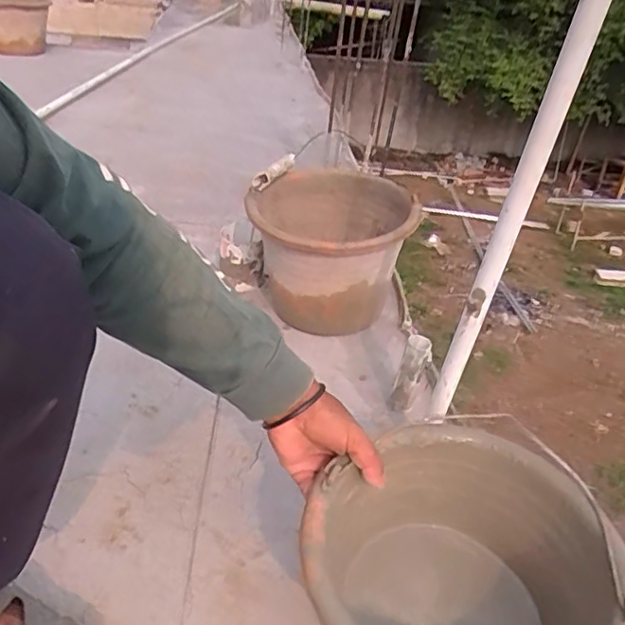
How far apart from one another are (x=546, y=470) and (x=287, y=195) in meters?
0.676

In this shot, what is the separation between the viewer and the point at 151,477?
703 millimetres

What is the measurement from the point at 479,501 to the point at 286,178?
0.670m

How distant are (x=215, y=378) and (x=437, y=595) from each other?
11.28 inches

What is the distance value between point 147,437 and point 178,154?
1092 mm

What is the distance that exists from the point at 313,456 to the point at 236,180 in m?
1.046

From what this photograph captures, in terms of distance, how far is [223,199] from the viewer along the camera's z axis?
1.357 m

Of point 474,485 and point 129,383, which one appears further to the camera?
point 129,383

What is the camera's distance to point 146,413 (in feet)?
2.628

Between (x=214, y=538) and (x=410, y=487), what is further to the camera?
(x=214, y=538)

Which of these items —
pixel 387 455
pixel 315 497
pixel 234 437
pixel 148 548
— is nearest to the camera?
pixel 315 497

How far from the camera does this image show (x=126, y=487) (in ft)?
2.258

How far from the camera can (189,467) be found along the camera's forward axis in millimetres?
721

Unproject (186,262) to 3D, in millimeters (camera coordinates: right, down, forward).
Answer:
(-94, -37, 436)

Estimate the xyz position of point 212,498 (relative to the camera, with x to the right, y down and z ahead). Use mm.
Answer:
(-117, 218, 687)

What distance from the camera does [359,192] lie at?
1.043 metres

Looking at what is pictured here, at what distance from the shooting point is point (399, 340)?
38.74 inches

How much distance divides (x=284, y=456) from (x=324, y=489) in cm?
4.9

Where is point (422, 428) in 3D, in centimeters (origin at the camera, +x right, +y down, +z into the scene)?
(10.7, 11.2, 56.8)

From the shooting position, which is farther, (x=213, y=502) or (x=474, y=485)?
(x=213, y=502)

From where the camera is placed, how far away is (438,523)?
0.588m

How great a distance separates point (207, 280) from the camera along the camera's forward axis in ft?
1.479

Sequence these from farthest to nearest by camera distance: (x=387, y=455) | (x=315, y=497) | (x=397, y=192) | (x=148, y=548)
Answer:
(x=397, y=192) > (x=148, y=548) > (x=387, y=455) > (x=315, y=497)
